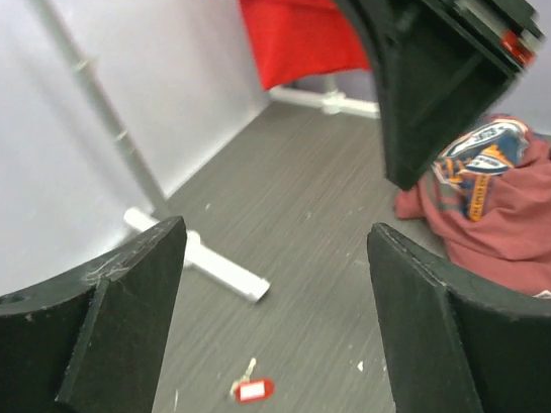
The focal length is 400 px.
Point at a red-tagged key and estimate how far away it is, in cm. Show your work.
Position in the image: (255, 390)
Opposite edges: (235, 394), (273, 386)
Span in the image = sqrt((273 - 235)**2 + (394 - 386)**2) = 39 px
Physical span ~ 4.8 cm
Distance from the camera = focal length * physical span / span in the image = 400 * 4.8 / 39 = 49.2 cm
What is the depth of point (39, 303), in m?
0.068
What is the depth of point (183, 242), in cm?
14.7
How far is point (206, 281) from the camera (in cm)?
63.9
